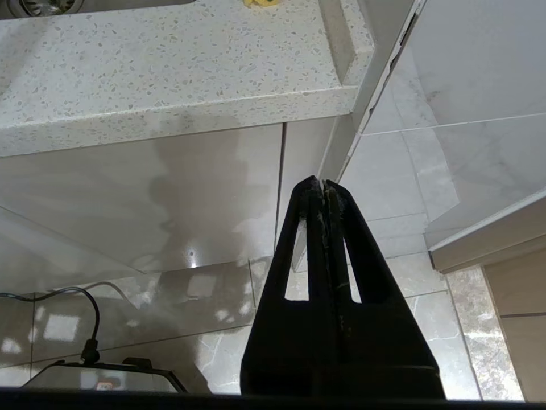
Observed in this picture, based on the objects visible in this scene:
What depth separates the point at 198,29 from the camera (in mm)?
296

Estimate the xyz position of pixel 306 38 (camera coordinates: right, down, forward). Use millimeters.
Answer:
(27, -132, 289)

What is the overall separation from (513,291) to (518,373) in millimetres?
217

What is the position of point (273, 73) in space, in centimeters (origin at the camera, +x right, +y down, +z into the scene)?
(0.1, -10.0, 28.0)

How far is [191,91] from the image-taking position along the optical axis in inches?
10.84

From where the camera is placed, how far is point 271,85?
0.907 ft

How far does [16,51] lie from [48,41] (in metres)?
0.024

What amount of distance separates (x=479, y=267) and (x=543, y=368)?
0.250 meters

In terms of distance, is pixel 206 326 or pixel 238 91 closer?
pixel 238 91

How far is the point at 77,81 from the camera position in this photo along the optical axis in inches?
10.97

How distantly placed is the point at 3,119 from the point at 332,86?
24.1 cm

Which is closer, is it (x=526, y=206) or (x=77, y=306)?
(x=526, y=206)

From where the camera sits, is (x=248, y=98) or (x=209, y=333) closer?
(x=248, y=98)

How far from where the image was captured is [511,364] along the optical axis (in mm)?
852

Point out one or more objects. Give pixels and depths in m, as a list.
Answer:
- tiled floor (421, 274): 0.913 m

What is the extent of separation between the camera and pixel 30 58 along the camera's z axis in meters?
0.284

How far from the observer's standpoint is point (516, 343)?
0.837 meters

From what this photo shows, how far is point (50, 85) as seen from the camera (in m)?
0.278
